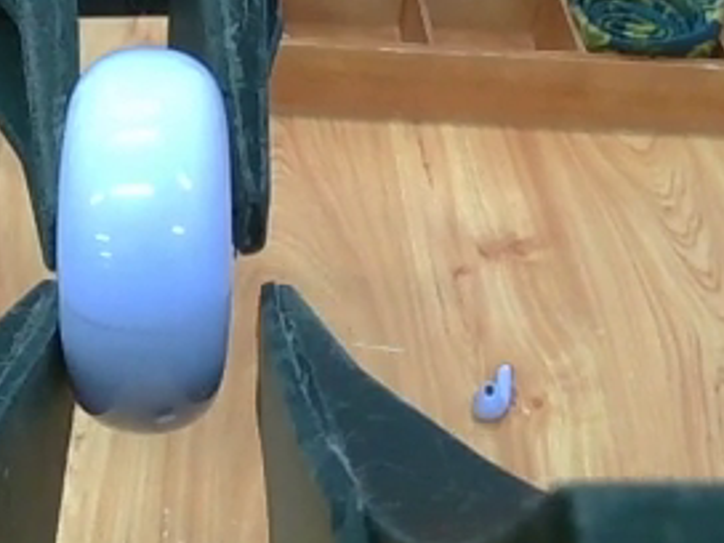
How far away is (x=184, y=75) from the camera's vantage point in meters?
0.124

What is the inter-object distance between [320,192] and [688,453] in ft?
0.692

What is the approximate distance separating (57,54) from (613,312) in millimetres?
418

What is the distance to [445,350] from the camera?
49.1 cm

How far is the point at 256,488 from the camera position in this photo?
1.400 feet

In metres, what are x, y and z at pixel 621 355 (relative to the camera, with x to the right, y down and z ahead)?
(0.118, 0.037, 0.506)

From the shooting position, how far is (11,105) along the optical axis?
0.171m

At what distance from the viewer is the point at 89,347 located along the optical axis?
11.6 centimetres

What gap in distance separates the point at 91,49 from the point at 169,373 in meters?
0.519

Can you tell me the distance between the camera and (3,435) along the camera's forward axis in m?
0.091

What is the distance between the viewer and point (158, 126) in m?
0.117

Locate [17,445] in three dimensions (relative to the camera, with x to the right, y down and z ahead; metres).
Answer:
(-0.033, 0.016, 0.096)

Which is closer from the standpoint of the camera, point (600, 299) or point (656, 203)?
point (600, 299)

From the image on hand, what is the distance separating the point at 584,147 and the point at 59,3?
19.30 inches

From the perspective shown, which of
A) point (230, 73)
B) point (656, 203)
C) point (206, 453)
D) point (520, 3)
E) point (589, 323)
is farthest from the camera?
point (520, 3)

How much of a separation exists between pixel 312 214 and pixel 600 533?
19.75 inches

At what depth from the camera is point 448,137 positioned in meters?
0.592

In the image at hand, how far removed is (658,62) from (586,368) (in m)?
0.191

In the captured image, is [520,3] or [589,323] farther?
[520,3]

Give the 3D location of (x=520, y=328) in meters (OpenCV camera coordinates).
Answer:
(0.072, 0.026, 0.507)

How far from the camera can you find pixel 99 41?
1.972 feet

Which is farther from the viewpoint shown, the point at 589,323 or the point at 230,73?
the point at 589,323

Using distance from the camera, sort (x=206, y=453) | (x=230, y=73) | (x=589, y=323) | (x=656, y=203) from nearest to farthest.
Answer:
(x=230, y=73)
(x=206, y=453)
(x=589, y=323)
(x=656, y=203)
